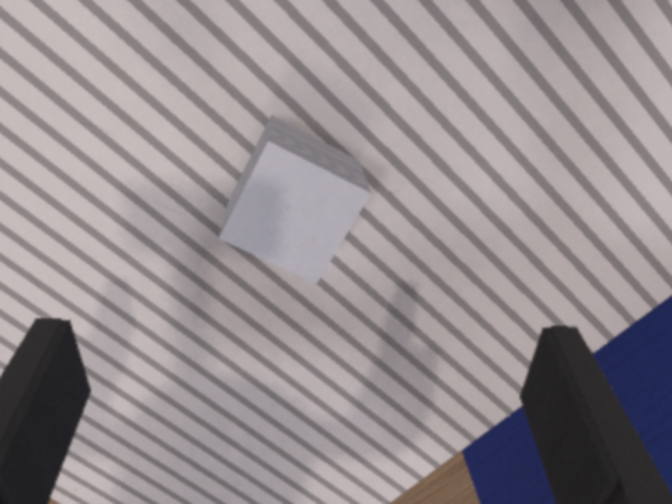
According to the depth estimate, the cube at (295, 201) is 19.8 cm from the camera.
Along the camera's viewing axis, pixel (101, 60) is 21.0 cm out.
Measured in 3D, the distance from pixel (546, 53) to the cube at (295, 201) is 10.5 cm.
